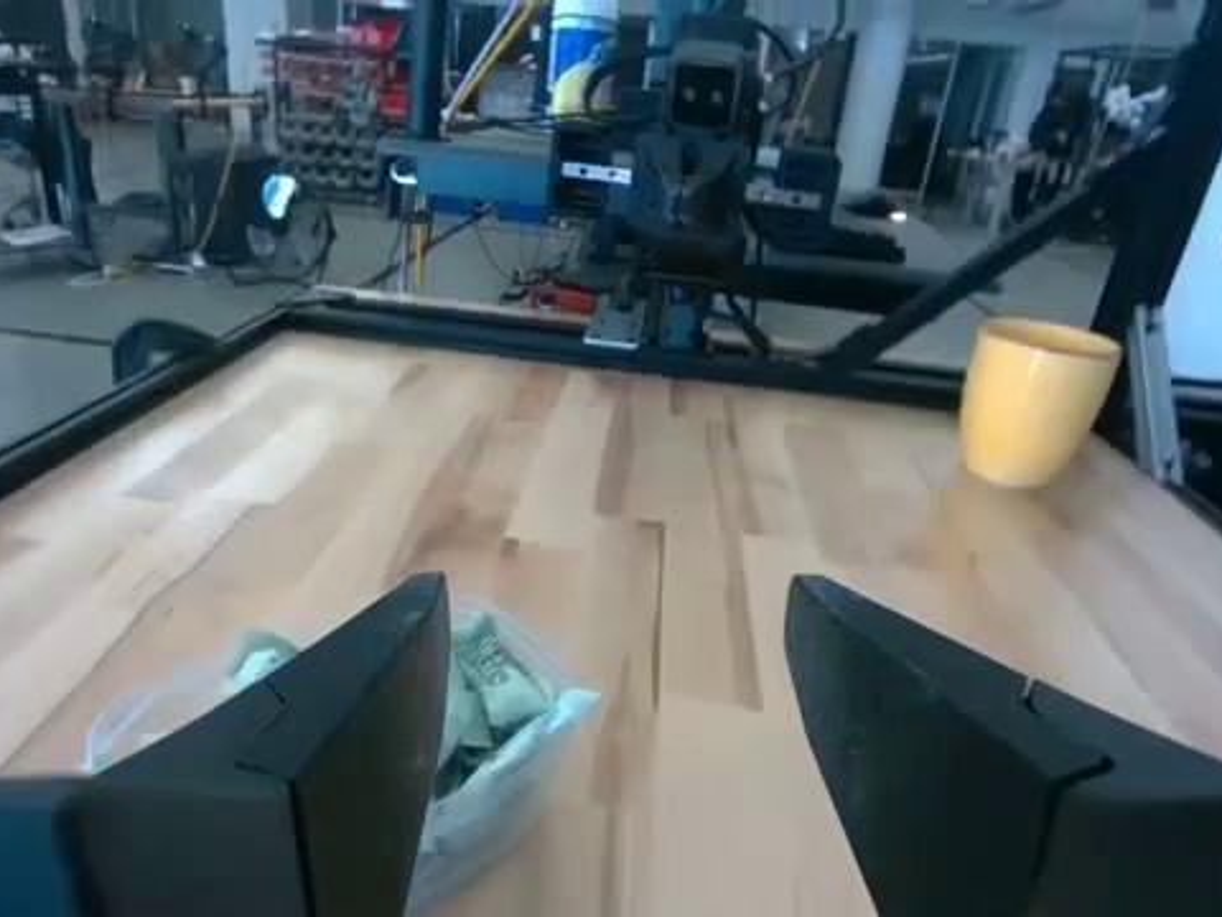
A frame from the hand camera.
### What would the orange cup measure tip to tip?
A. 12.4 centimeters B. 24.9 centimeters
A.

### Where along the depth axis is the orange cup, counting from the camera?
A. 39.0 centimeters B. 55.3 centimeters C. 27.5 centimeters D. 19.4 centimeters
B.

